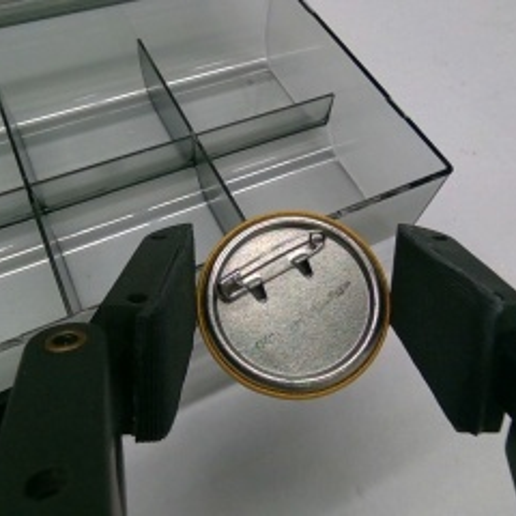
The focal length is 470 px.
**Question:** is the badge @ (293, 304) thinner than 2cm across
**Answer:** No.

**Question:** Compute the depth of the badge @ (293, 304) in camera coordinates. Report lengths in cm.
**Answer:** The distance from the camera to the badge @ (293, 304) is 9.9cm.

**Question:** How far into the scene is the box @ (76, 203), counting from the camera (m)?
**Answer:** From the viewpoint of this photo, the box @ (76, 203) is 0.170m away.

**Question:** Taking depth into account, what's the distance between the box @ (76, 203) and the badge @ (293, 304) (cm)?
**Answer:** The real-world distance between the box @ (76, 203) and the badge @ (293, 304) is approximately 10.7cm.

